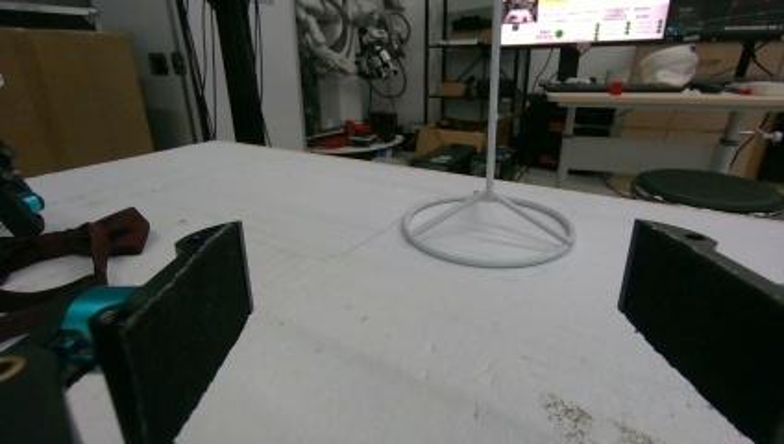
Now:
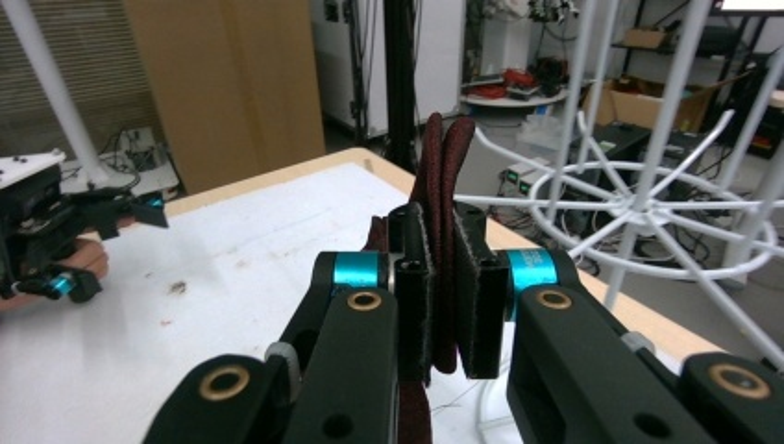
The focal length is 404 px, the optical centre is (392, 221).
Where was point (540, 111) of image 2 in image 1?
[382, 155]
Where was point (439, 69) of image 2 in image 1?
[282, 121]
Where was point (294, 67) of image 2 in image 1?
[121, 117]
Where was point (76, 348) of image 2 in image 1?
out of view
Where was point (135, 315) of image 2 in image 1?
out of view
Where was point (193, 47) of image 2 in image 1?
out of view
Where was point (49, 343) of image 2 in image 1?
out of view
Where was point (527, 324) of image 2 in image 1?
on the gripper
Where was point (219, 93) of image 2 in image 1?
[18, 145]
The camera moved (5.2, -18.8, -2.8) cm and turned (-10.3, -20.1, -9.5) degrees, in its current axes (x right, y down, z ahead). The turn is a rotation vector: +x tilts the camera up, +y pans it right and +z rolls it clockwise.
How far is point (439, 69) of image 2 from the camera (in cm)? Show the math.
Same point in image 1: (282, 121)
Lens distortion: small
Without the rotation = (282, 121) rotated by (10.3, 20.1, 9.5) degrees = (449, 37)
Parallax in y = 37 − 69 = -32 px
Pixels from centre = 37 − 221 = -184 px
Depth = (focal length × move down − pixels from centre × move ahead) / parallax = (404 × (-18.8) − (-184) × (-2.8)) / (-32) = (-7595.2 − 515.2) / (-32) = -8110.4 / (-32) = 253.4 cm
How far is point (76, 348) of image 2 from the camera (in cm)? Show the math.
Same point in image 1: out of view, so can't triangulate
Estimated depth ≈ 39.2 cm
